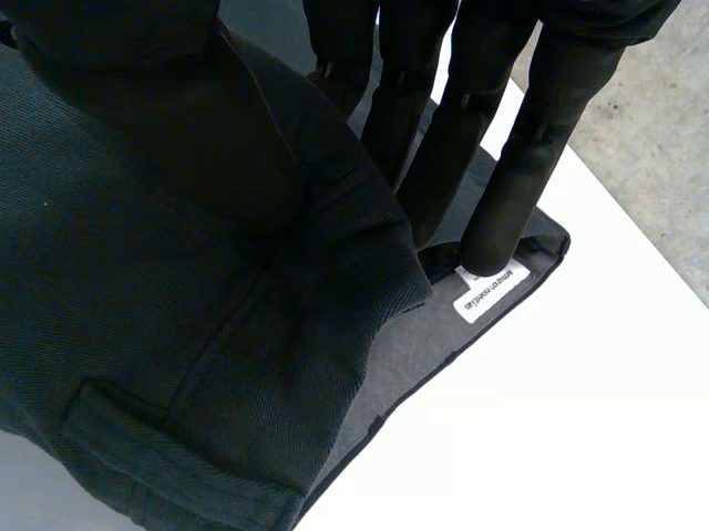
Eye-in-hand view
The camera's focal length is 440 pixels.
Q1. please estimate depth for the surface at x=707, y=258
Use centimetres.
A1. 60.0 cm

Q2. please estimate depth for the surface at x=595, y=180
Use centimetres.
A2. 63.8 cm

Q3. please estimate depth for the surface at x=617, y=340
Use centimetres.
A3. 38.4 cm

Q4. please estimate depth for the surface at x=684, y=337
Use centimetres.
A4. 48.7 cm

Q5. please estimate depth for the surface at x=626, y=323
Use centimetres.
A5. 41.4 cm

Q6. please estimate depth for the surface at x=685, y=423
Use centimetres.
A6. 37.2 cm

